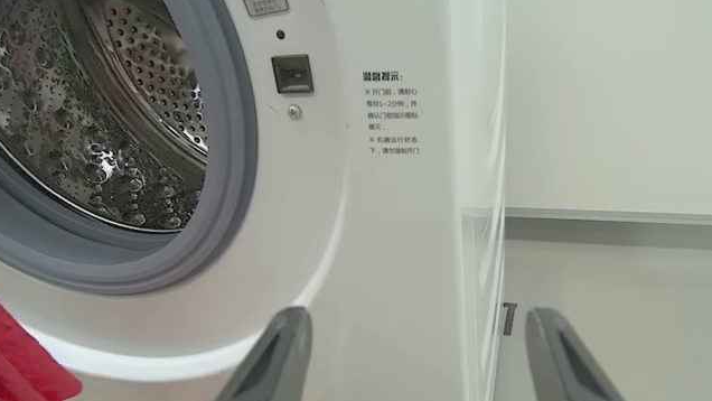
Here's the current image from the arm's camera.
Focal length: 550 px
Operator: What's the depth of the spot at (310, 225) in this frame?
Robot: Its depth is about 35.9 cm.
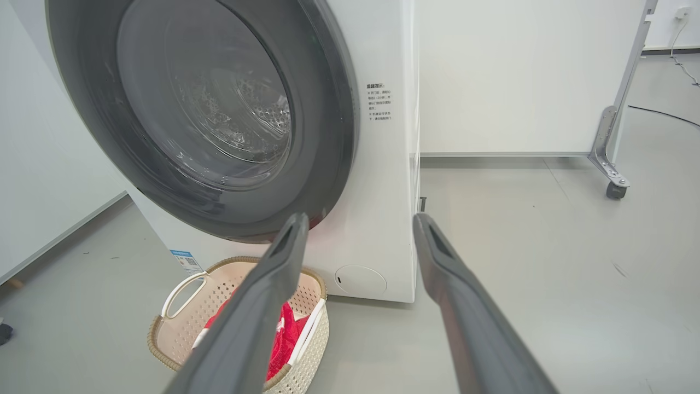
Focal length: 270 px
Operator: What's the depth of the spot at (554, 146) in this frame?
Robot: Its depth is about 86.8 cm.
